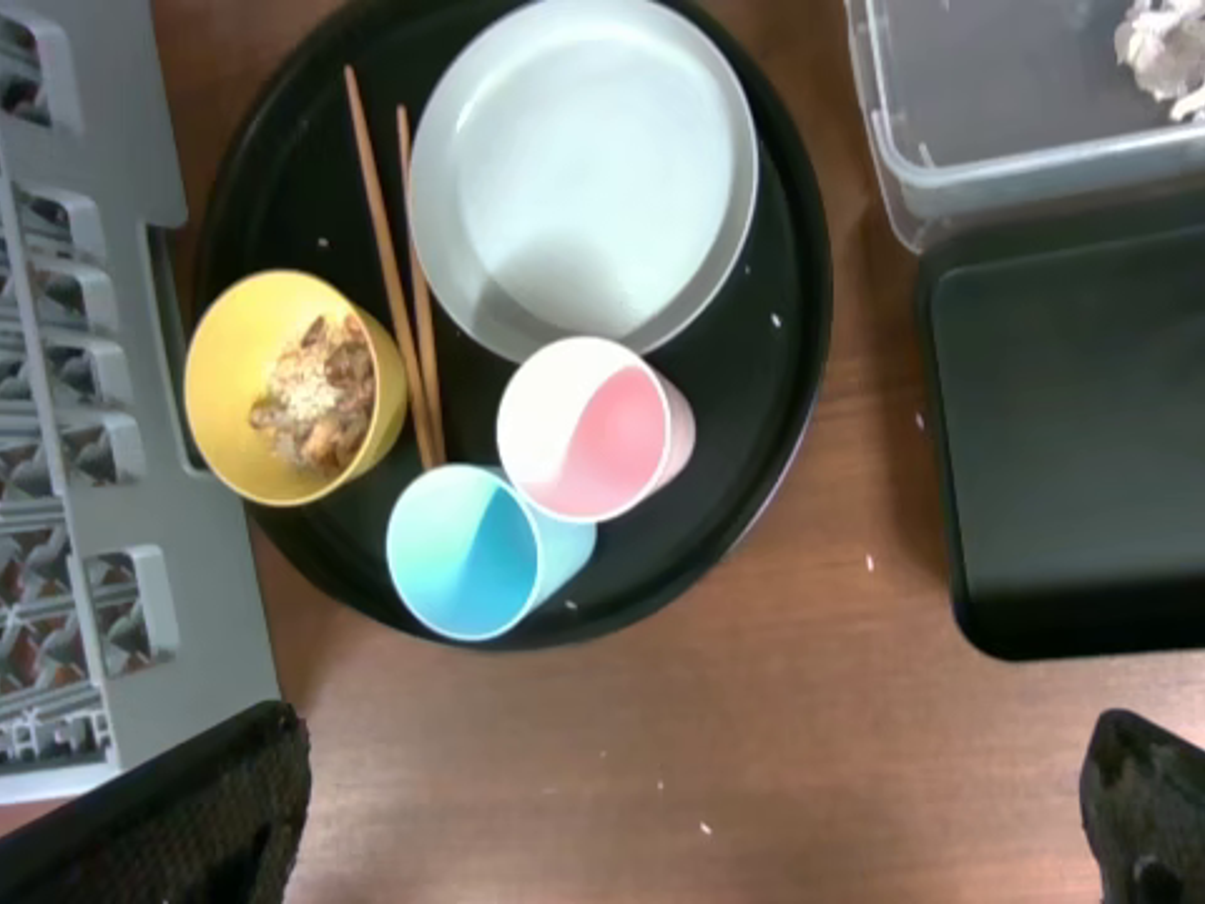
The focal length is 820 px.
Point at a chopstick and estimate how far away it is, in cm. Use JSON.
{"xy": [360, 126], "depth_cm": 45.3}
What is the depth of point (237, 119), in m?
0.482
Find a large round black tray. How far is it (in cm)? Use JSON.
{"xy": [287, 212], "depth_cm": 47.0}
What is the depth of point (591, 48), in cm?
41.4
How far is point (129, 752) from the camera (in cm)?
39.3
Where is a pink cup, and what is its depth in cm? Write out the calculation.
Position in the image: (593, 415)
Opposite edges: (522, 365), (650, 493)
Apparent size = √((650 − 522)² + (493 − 365)²) = 181 px
Physical size ≈ 7.8 cm
Depth = focal length × physical size ÷ apparent size = 820 × 7.8 ÷ 181 = 35.3 cm
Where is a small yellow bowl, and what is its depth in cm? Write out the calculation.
Position in the image: (264, 310)
Opposite edges: (196, 437), (386, 329)
Apparent size = √((386 − 196)² + (437 − 329)²) = 219 px
Physical size ≈ 11.9 cm
Depth = focal length × physical size ÷ apparent size = 820 × 11.9 ÷ 219 = 44.6 cm
